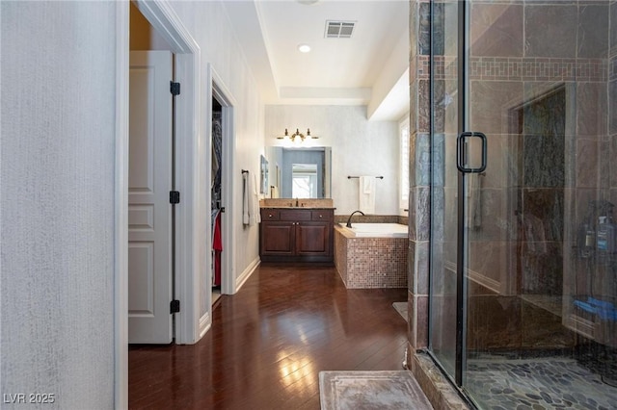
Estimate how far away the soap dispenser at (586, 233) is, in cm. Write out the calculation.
Edge pixels: (589, 204), (587, 258)
True size ~ 31.4 cm
Size in pixels = sqrt((589 - 587)**2 + (258 - 204)**2) = 54 px
Focal length ~ 310 px
Distance = focal length * true size / size in pixels = 310 * 31.4 / 54 = 180.3 cm
